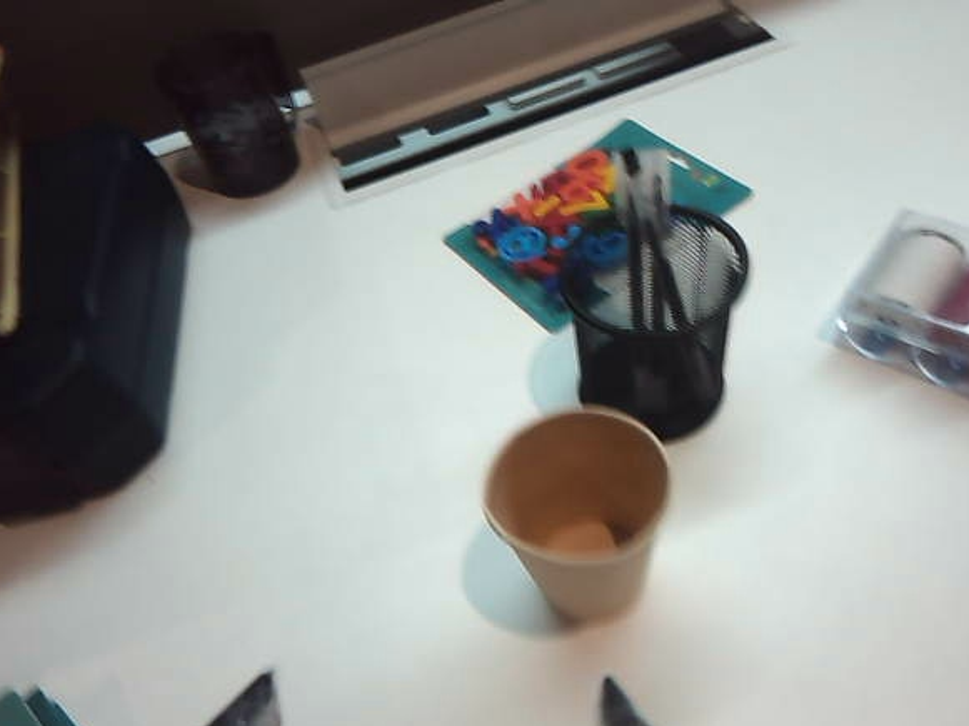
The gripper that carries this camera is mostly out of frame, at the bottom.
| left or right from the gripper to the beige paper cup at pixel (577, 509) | Right |
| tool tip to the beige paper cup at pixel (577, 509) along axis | 24 cm |
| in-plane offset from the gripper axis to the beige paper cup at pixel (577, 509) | 4 cm to the right, 15 cm down |
